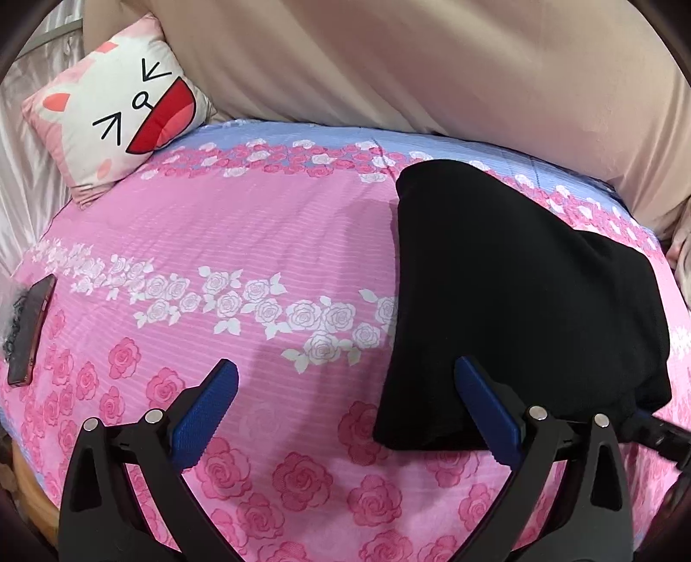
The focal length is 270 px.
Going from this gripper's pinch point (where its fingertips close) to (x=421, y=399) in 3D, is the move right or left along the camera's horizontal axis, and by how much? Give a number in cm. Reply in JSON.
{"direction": "right", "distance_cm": 3.7}

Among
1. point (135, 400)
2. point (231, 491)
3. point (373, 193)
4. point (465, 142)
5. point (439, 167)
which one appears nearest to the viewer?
point (231, 491)

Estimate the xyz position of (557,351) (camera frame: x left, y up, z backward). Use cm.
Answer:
(-12.1, -3.9, -11.0)

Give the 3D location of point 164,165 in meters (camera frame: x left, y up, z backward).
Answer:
(0.304, 0.199, -0.343)

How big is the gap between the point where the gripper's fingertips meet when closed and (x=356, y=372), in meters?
0.029

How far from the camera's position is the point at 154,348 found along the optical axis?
0.151m

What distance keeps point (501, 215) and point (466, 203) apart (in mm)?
28

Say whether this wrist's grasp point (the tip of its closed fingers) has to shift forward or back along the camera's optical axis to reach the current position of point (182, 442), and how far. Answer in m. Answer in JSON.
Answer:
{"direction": "back", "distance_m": 0.073}

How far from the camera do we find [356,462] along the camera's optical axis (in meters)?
0.117

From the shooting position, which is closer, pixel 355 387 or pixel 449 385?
pixel 449 385

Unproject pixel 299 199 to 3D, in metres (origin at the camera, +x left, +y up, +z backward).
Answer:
(0.046, 0.086, -0.265)

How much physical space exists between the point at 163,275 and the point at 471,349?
23.8 centimetres

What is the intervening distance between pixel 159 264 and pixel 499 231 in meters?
0.280

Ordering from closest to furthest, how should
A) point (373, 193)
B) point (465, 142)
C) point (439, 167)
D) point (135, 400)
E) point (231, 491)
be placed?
point (231, 491) < point (135, 400) < point (439, 167) < point (373, 193) < point (465, 142)

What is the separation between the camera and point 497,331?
0.122 m

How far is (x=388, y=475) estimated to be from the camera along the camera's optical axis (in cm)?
11.3

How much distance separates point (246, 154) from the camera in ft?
1.135

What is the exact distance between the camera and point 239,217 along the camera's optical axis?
0.802ft

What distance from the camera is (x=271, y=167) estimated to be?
31.5 centimetres

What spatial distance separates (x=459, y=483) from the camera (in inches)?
4.18

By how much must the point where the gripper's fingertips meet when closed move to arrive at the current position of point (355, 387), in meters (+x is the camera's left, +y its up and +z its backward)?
(-0.007, -0.026, -0.015)

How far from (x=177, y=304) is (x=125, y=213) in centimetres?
21.3

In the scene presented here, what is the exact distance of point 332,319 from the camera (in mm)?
175

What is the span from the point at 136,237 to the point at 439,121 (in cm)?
47.2

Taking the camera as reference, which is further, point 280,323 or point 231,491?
point 280,323

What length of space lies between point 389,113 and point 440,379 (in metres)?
0.424
